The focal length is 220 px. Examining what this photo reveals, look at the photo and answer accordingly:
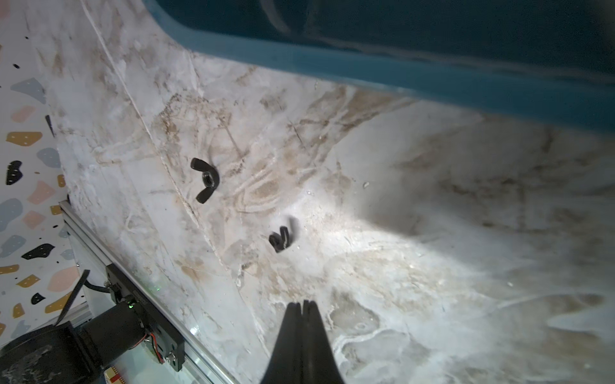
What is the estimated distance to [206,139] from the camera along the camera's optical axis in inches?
6.79

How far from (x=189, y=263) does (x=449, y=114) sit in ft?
0.85

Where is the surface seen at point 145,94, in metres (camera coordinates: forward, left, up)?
(0.199, 0.145, 0.083)

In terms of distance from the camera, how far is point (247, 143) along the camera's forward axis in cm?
15.2

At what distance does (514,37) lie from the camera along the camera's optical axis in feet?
0.24

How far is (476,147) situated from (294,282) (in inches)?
5.31

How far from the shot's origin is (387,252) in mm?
121

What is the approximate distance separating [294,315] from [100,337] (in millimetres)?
372

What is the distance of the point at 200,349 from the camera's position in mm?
276

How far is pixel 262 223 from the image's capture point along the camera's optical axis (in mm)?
164

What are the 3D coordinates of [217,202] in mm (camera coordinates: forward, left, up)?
(185, 73, -10)

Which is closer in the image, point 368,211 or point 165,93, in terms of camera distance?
point 368,211

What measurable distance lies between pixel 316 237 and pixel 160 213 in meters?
0.20

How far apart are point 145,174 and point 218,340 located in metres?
0.19

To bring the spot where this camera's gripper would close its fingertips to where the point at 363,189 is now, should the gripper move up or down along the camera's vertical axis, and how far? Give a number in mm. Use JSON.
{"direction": "up", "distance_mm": 51}

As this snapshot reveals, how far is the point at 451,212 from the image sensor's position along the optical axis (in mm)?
100

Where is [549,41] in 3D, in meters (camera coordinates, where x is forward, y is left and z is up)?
(0.071, -0.081, 0.046)

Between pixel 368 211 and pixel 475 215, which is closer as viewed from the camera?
pixel 475 215

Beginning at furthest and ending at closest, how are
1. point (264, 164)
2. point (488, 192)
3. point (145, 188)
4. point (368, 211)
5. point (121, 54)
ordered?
1. point (145, 188)
2. point (121, 54)
3. point (264, 164)
4. point (368, 211)
5. point (488, 192)

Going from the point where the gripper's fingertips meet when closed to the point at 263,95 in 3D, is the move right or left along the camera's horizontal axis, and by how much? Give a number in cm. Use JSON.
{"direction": "left", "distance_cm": 2.5}

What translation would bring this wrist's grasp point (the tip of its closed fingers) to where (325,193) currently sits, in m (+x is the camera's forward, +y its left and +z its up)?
(0.036, -0.013, 0.049)

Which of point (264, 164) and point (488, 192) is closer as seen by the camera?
point (488, 192)

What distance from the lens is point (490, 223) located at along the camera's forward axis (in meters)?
0.09

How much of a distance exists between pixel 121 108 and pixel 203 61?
0.463 feet

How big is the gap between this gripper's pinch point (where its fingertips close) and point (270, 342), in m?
0.13

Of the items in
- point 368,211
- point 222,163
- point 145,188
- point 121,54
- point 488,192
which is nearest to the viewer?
point 488,192

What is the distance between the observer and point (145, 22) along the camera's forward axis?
0.573 ft
